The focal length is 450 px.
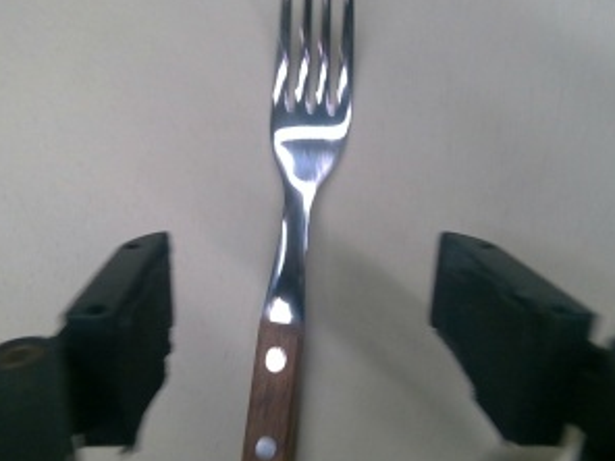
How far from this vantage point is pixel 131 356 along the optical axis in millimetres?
71

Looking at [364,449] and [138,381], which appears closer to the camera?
[138,381]

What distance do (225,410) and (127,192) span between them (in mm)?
80

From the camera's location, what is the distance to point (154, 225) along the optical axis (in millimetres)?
149

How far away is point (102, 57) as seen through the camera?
0.15m

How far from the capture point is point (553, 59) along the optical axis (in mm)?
137

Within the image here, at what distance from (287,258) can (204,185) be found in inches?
1.45

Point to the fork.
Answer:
(296, 246)

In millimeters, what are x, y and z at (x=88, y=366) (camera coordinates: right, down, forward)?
(-33, 21, 65)

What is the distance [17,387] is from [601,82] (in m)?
0.16

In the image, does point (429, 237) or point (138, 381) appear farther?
point (429, 237)

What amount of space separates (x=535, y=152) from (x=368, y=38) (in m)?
0.06

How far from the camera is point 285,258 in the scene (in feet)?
0.47

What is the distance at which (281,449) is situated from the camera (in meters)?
0.13

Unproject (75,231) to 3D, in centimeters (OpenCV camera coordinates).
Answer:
(-8.2, 0.0, 15.2)

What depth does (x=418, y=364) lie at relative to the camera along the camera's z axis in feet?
0.46

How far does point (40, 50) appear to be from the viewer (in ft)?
0.51

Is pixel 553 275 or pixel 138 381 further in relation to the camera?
pixel 553 275
